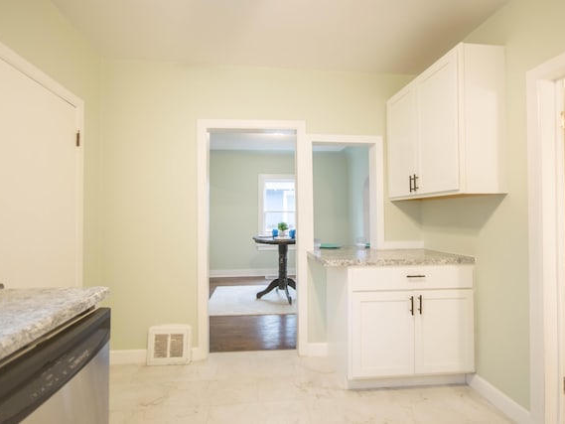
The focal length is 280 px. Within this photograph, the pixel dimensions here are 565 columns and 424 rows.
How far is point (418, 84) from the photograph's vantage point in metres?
2.03

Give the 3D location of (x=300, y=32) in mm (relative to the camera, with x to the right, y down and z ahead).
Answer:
(126, -1270, 1989)

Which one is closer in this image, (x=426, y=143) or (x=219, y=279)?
(x=426, y=143)

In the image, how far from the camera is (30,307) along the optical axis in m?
0.76

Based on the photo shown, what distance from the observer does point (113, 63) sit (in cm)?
232

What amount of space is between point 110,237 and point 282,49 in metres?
2.04

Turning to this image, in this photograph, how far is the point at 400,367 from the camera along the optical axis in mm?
1875

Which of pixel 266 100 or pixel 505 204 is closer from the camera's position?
pixel 505 204

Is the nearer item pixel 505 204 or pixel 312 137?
pixel 505 204

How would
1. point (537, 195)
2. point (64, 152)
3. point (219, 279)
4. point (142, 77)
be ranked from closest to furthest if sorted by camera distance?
point (537, 195), point (64, 152), point (142, 77), point (219, 279)

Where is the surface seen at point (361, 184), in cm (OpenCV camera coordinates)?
(141, -50, 501)

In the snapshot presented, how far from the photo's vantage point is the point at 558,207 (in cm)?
149

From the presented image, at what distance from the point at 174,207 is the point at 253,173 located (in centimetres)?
350

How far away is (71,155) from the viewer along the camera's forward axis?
6.19 feet

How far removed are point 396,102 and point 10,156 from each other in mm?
2547

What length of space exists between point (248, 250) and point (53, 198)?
13.8 feet

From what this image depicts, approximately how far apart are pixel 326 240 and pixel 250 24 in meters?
4.39

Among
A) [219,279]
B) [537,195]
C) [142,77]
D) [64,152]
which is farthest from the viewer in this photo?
[219,279]

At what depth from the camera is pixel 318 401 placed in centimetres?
180

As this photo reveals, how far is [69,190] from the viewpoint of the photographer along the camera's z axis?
73.6 inches

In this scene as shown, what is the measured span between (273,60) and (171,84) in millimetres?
882

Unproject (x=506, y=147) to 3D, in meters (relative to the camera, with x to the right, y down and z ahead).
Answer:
(1.35, -0.39, 1.70)

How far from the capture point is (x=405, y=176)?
2230 mm
